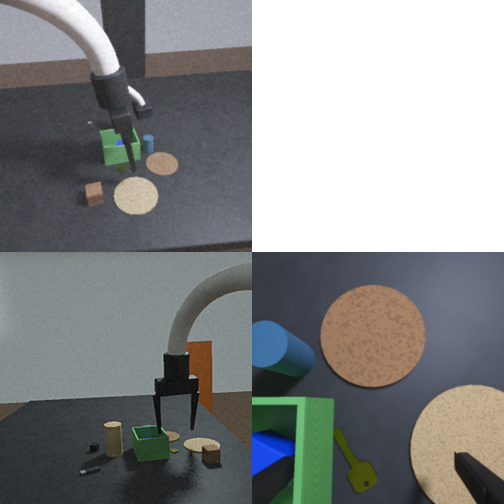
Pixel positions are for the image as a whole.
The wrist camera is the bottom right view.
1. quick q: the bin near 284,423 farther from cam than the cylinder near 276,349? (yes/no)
yes
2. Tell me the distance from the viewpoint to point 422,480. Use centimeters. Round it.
roughly 16 cm
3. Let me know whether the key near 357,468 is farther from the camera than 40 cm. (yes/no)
no
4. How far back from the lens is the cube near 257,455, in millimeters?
roughly 139 mm
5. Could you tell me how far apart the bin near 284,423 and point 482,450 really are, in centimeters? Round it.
roughly 16 cm
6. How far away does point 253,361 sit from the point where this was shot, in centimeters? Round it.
roughly 13 cm
